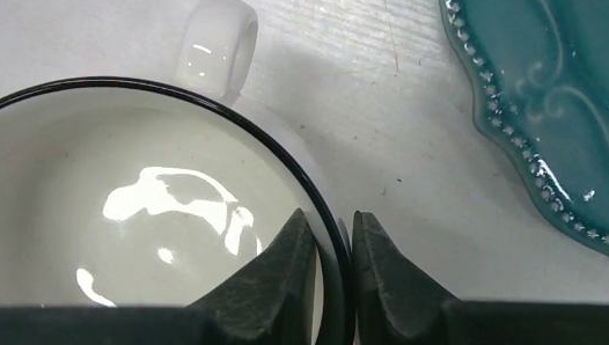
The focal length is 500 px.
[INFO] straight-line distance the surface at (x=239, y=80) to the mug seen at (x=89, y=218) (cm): 6.5
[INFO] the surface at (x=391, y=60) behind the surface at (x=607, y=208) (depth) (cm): 2.9
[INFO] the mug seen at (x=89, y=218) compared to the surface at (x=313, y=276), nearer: surface at (x=313, y=276)
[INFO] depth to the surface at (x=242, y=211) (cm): 15.6
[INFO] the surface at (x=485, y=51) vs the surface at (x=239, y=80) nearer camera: surface at (x=485, y=51)
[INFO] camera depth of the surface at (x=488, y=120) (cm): 14.3
